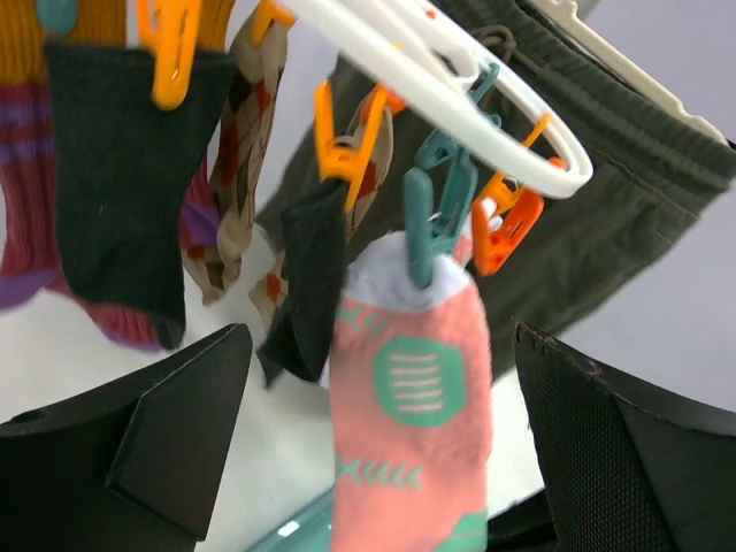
Find the depth of the teal clip located at (428, 224). [centimetres] Answer in a sentence.
Answer:
That's 19.0 centimetres.
Find the depth of the pink sock located at (414, 391). [centimetres] Answer in a sentence.
Answer:
That's 21.9 centimetres.
Find the depth of the argyle sock located at (247, 138). [centimetres] Answer in a sentence.
Answer:
That's 28.7 centimetres.
Find the depth of point (513, 152). [centimetres] Answer in a sentence.
Answer:
That's 17.3 centimetres.
Find the depth of point (508, 490). [centimetres] Answer in a sentence.
Answer:
That's 64.4 centimetres.
Find the depth of point (595, 76). [centimetres] Answer in a sentence.
Answer:
That's 33.1 centimetres.
